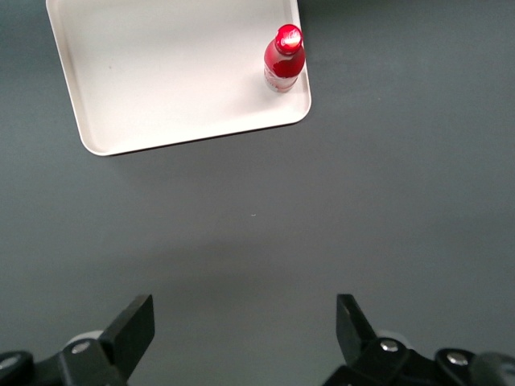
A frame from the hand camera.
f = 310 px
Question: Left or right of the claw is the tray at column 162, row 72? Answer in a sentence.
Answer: With the gripper as reference, the tray at column 162, row 72 sits to the left.

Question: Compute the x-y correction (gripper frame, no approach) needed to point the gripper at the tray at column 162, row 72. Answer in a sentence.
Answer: The alignment correction needed for the tray at column 162, row 72 in the end effector's frame is 151 mm left and 201 mm up.

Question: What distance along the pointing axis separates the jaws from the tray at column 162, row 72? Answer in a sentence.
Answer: The gripper's remaining advance to be level with the tray at column 162, row 72 is 366 mm.

